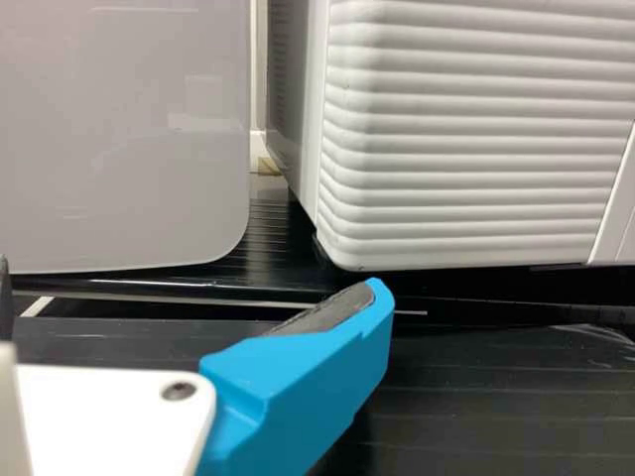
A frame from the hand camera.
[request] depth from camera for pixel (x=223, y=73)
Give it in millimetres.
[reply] About 244 millimetres.
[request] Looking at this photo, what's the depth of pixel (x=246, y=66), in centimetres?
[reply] Depth: 24.6 centimetres.
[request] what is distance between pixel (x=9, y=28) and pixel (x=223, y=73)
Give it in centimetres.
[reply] Around 10.2 centimetres.
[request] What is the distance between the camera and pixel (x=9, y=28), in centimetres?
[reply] Its depth is about 21.3 centimetres.
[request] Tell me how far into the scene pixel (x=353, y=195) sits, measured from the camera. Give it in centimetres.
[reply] Somewhere near 23.1 centimetres.
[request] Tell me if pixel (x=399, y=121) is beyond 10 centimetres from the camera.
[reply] Yes.
